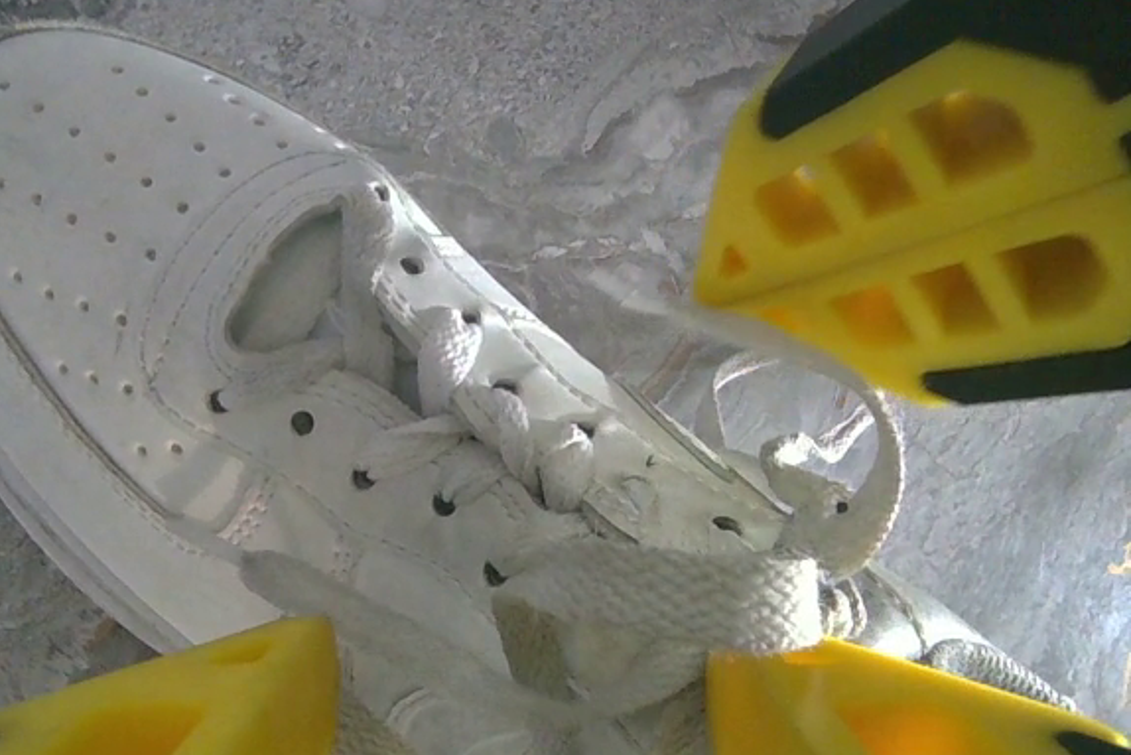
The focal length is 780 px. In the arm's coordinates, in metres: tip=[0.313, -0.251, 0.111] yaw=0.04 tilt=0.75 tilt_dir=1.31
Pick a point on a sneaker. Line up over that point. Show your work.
Sneaker: pixel (245, 389)
Where the gripper would land: (515, 658)
Gap right in the picture ≈ -0.036 m
Gap up in the picture ≈ 0.038 m
Picture right, in the arm's axes = (cos(yaw), sin(yaw)) = (cos(0.04), sin(0.04)) = (0.999, 0.040)
Picture up, in the arm's axes = (-sin(yaw), cos(yaw)) = (-0.040, 0.999)
Move = gap right × picture right + gap up × picture up = -0.036 × (0.999, 0.040) + 0.038 × (-0.040, 0.999) = (-0.037, 0.037) m
Target = tip + move = (0.313, -0.251) + (-0.037, 0.037) = (0.276, -0.214) m
Distance to move = √((-0.037)² + 0.037²) = 0.052 m
Lined up before the move (within 0.02 m)? 0.052 ≥ 0.02, so no
